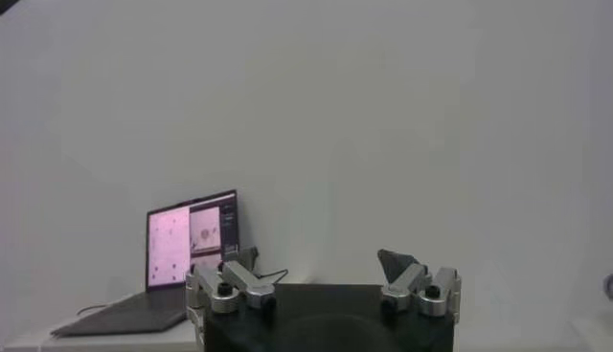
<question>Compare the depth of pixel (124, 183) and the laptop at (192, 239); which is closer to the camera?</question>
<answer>The laptop at (192, 239) is the nearer one.</answer>
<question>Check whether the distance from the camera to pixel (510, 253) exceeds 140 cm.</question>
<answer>Nope</answer>
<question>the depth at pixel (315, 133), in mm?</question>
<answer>It's roughly 816 mm from the lens.</answer>
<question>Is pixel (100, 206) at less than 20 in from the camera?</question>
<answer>Nope</answer>
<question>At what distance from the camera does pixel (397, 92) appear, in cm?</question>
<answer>It's 73.2 cm away.</answer>
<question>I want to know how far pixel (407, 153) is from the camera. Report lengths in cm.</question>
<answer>That's 72.2 cm.</answer>
